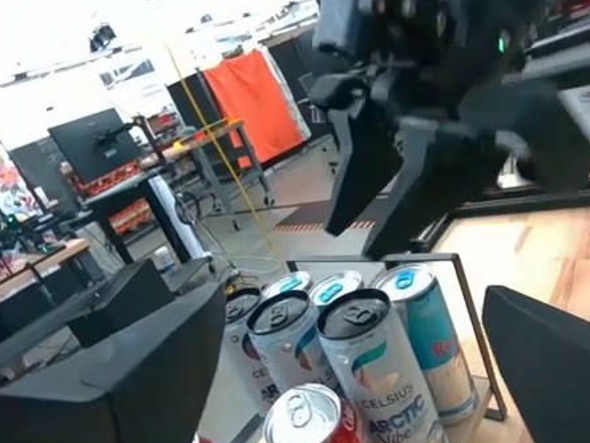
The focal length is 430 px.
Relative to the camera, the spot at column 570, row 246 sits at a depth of 23 inches.
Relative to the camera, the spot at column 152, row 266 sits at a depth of 109 inches.
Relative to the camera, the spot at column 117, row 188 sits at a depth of 129 inches.
